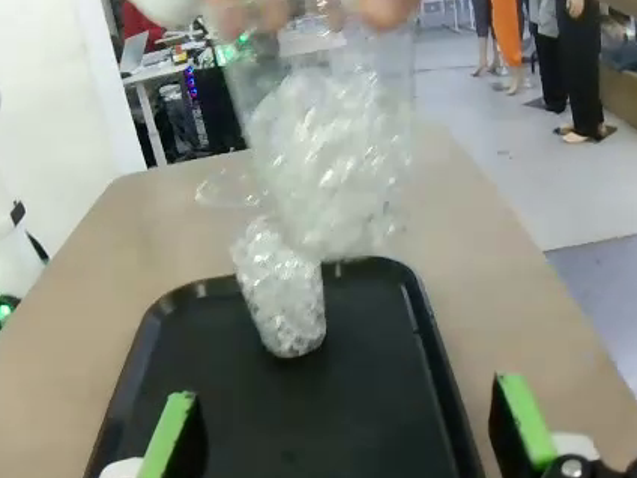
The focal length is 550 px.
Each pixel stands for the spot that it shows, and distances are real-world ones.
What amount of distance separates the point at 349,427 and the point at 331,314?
5.14 inches

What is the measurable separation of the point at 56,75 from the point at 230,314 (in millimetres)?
1516

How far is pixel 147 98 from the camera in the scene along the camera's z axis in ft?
9.687

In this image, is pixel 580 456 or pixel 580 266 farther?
pixel 580 266

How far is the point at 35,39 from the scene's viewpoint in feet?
5.129

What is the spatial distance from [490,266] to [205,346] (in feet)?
0.878

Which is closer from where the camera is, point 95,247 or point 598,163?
point 95,247

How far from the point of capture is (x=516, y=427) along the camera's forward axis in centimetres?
11.2

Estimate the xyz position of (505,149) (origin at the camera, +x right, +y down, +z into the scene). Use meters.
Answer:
(1.094, -0.515, 3.045)

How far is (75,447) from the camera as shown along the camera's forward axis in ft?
1.212

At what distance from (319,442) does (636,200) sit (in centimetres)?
243.7

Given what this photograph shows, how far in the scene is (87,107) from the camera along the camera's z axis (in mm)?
1702

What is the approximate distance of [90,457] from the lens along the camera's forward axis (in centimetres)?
34.9

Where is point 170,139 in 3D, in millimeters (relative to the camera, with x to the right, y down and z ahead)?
(-979, -661, 3497)

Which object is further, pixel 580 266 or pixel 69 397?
pixel 580 266

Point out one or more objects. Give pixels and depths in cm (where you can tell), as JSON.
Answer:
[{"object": "held cup", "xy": [332, 155]}, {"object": "tray cup", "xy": [283, 295], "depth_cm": 39.8}]

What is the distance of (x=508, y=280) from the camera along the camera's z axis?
1.528 ft

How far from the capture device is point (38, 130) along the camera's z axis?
171.3cm
